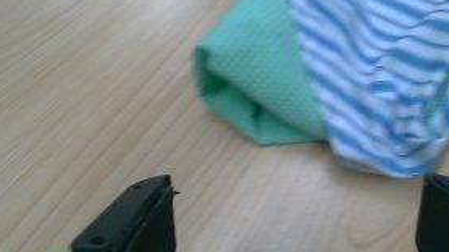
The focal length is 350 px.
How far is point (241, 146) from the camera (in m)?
0.164
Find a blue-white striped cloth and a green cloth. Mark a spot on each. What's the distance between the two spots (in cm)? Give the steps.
Blue-white striped cloth: at (394, 36), depth ≈ 17.5 cm
Green cloth: at (251, 71), depth ≈ 15.6 cm
Offset in the image plane ≈ 7.6 cm
Depth offset = 17.5 - 15.6 = 1.9 cm
Distance = sqrt(offset in the image plane^2 + depth offset^2) = sqrt(7.6^2 + 1.9^2) = 7.8 cm
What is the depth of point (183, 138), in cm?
16.9
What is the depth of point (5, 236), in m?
0.158
